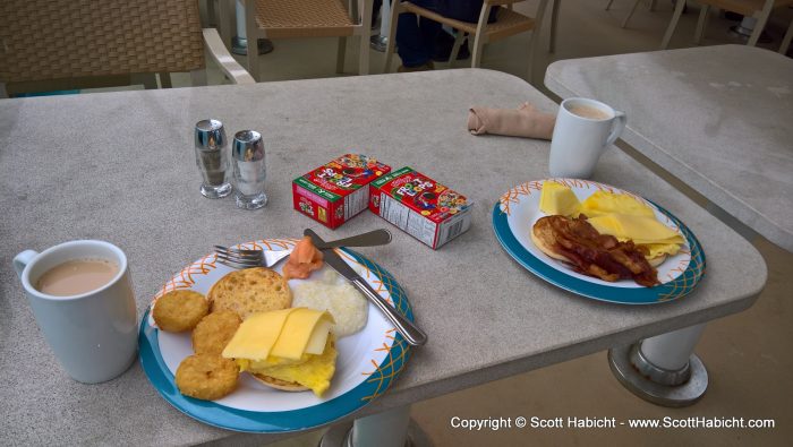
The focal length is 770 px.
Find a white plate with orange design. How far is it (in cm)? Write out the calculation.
Location: (272, 404)
Opposite edges: (143, 366), (408, 350)
Apparent size = √((408 − 143)² + (366 − 350)²) = 265 px
Actual size ≈ 22.4 cm
Depth = focal length × actual size / apparent size = 770 × 22.4 / 265 = 65.1 cm
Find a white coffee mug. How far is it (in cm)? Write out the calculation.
Location: (84, 315)
Opposite edges: (51, 247), (116, 376)
Apparent size = √((116 − 51)² + (376 − 247)²) = 144 px
Actual size ≈ 11.6 cm
Depth = focal length × actual size / apparent size = 770 × 11.6 / 144 = 62.0 cm
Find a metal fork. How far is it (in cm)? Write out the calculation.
Location: (275, 257)
Opposite edges: (219, 261), (389, 237)
Apparent size = √((389 − 219)² + (261 − 237)²) = 172 px
Actual size ≈ 16.9 cm
Depth = focal length × actual size / apparent size = 770 × 16.9 / 172 = 75.7 cm
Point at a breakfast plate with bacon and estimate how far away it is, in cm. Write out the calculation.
Location: (599, 240)
Opposite edges: (493, 211), (704, 272)
Apparent size = √((704 − 493)² + (272 − 211)²) = 220 px
Actual size ≈ 23.1 cm
Depth = focal length × actual size / apparent size = 770 × 23.1 / 220 = 80.8 cm
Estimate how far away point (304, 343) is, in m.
0.626
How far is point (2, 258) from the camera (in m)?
0.754
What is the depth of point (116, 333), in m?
0.623
